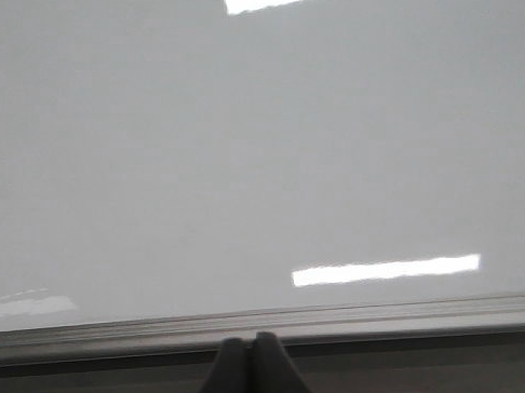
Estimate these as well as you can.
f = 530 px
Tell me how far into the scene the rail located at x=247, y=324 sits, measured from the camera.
about 31.2 cm
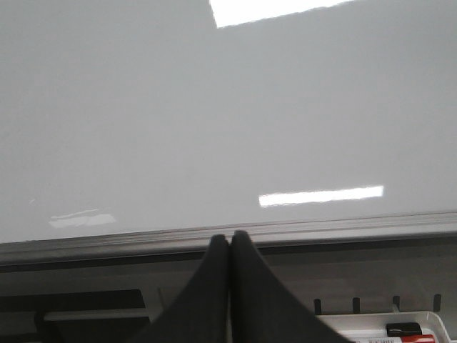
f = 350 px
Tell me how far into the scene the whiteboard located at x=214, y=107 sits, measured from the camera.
about 33.7 cm
